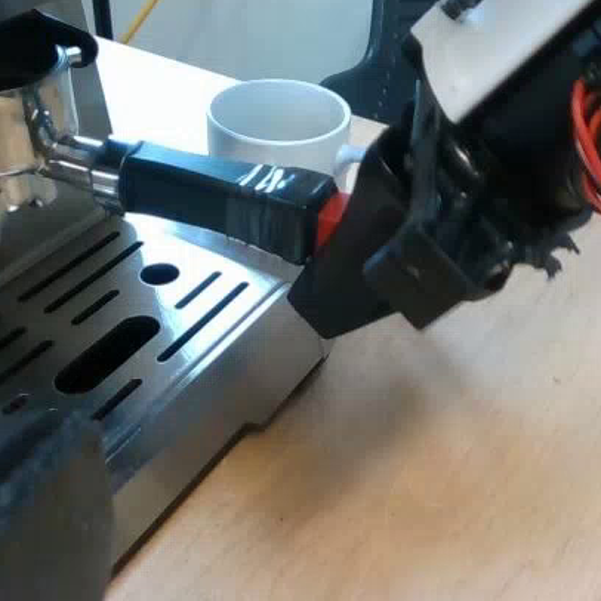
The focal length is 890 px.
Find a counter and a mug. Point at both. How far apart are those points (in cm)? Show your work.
Counter: at (505, 438), depth ≈ 43.6 cm
Mug: at (280, 126), depth ≈ 54.3 cm
Offset in the image plane ≈ 20.6 cm
Depth offset = 54.3 - 43.6 = 10.7 cm
Straight-line distance = √(offset in the image plane² + depth offset²) = √(20.6² + 10.7²) = 23.2 cm
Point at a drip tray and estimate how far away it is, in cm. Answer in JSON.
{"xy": [91, 335], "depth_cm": 39.4}
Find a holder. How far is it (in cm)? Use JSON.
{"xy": [9, 135], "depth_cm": 30.6}
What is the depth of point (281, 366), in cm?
42.0
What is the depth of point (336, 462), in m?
0.417
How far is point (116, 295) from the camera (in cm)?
42.3
